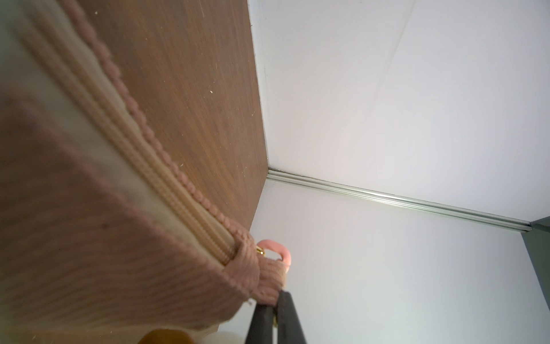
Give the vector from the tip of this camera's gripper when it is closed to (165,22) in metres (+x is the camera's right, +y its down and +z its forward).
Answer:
(-0.111, -0.205, 0.100)

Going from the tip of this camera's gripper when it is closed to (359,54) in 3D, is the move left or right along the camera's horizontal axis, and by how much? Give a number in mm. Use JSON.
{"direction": "right", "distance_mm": 172}

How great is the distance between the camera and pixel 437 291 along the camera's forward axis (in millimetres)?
582

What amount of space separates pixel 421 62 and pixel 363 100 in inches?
4.67

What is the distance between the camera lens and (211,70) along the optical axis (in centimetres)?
28.9

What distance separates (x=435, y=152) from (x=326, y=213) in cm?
36.4

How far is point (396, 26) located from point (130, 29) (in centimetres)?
41.2

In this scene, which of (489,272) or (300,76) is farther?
(489,272)

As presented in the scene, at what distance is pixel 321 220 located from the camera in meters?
0.711

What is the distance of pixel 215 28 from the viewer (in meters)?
0.278

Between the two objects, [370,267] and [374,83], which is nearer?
[374,83]

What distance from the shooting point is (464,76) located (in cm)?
37.2

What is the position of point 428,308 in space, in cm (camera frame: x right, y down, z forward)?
(45.0, 33.9, 56.3)

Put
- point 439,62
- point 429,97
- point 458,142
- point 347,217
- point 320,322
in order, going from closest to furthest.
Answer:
point 439,62
point 429,97
point 458,142
point 320,322
point 347,217

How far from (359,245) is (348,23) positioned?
1.915ft

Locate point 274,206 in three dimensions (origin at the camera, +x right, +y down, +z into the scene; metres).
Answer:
(-0.001, 0.082, 0.748)

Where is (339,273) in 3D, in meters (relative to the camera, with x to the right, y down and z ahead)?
(0.208, 0.266, 0.621)

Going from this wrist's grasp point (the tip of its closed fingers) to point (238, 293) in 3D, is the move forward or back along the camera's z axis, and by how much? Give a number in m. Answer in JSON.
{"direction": "back", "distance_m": 0.018}

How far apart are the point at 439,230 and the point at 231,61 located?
81.0cm

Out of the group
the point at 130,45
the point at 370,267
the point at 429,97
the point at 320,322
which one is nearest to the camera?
the point at 130,45

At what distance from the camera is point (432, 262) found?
623mm

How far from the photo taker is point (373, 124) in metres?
0.505

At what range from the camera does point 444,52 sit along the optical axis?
1.159 ft

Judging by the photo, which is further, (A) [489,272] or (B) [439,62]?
(A) [489,272]

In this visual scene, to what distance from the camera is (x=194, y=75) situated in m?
0.254

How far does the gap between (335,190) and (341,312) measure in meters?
0.382

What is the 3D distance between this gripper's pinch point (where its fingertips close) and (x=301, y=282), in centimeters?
57.5
